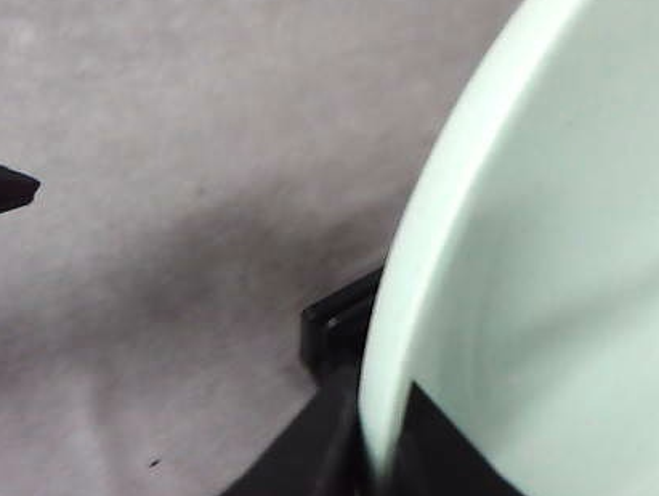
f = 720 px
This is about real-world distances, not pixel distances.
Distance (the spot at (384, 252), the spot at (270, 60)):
7.1 inches
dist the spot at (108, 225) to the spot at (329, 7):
9.7 inches
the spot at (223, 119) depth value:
20.8 inches
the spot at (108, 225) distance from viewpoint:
19.3 inches
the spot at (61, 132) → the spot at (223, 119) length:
4.4 inches
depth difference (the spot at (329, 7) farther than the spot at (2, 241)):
3.6 inches
